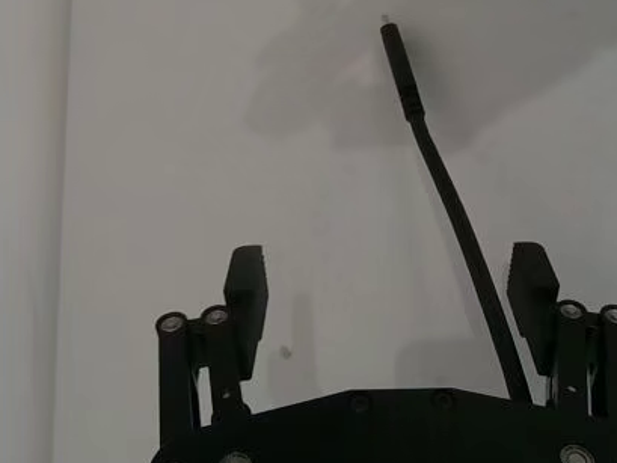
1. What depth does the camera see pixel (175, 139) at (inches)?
10.4
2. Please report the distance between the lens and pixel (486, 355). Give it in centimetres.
17.3
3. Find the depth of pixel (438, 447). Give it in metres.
0.110
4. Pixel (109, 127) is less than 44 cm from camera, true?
Yep.
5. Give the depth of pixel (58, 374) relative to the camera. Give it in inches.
12.5
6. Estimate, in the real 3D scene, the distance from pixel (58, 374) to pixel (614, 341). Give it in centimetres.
27.2
